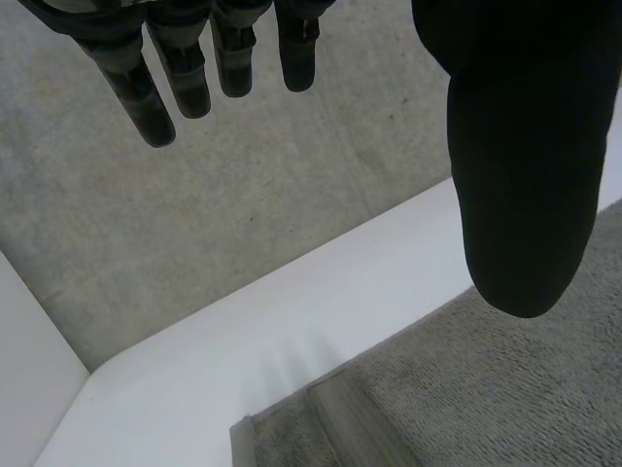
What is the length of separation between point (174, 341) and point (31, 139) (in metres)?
0.37

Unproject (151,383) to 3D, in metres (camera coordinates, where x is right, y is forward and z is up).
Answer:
(-0.202, 0.476, -0.185)

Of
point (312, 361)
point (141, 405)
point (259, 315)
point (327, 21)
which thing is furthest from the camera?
point (327, 21)

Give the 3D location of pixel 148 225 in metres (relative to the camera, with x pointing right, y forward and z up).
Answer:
(-0.268, 0.623, 0.019)

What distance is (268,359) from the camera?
40.1 cm

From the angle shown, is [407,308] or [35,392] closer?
[407,308]

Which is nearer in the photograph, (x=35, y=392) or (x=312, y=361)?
(x=312, y=361)

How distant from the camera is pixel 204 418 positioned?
0.35 metres

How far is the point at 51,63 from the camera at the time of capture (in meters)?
0.56

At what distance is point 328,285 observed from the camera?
0.52m

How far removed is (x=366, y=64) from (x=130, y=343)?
0.63 m

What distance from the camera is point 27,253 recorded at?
58.8cm

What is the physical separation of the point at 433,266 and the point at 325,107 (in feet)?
1.16

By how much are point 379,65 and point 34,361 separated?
704mm

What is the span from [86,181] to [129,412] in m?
0.36

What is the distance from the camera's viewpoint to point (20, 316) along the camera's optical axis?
1.771ft

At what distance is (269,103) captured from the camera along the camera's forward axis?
25.09 inches

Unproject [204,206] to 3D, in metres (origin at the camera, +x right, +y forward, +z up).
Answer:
(-0.180, 0.640, 0.050)

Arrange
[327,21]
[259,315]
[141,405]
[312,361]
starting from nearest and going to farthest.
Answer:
[312,361] < [141,405] < [259,315] < [327,21]

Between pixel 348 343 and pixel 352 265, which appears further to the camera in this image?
pixel 352 265

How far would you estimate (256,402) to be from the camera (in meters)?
0.34

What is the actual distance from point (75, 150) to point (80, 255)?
16.5 cm

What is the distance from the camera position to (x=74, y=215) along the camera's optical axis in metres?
0.59
